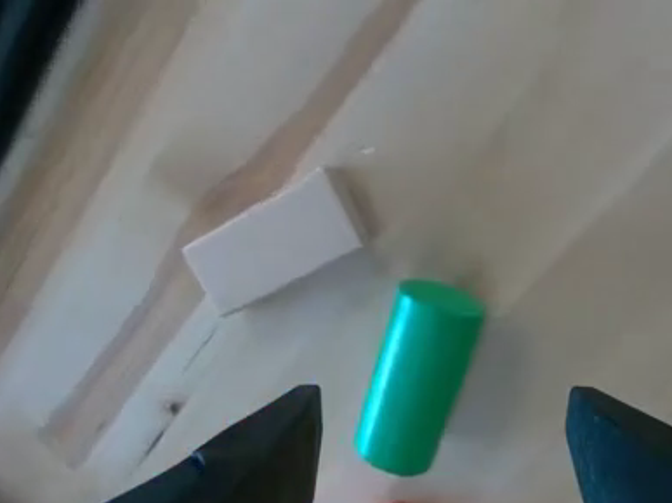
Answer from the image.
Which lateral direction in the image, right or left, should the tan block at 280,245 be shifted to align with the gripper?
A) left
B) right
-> B
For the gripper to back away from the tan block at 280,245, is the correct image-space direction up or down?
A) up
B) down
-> B
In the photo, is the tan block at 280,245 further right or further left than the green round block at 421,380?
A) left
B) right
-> A
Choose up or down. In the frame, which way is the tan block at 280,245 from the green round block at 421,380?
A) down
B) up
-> B
